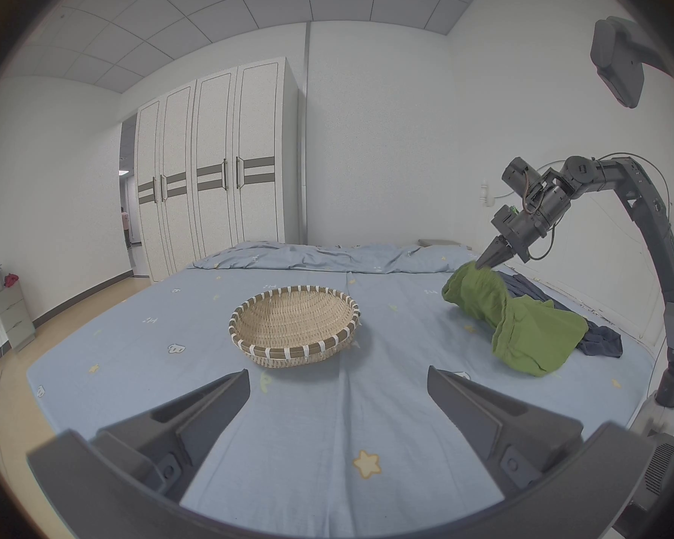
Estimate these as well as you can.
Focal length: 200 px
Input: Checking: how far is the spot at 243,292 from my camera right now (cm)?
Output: 66 centimetres
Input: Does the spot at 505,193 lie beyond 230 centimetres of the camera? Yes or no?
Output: no
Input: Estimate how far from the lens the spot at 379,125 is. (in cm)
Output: 160 centimetres
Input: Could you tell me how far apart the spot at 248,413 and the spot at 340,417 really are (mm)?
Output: 138 millimetres
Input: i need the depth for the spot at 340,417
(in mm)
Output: 239 millimetres
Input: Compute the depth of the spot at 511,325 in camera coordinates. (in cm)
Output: 28 centimetres
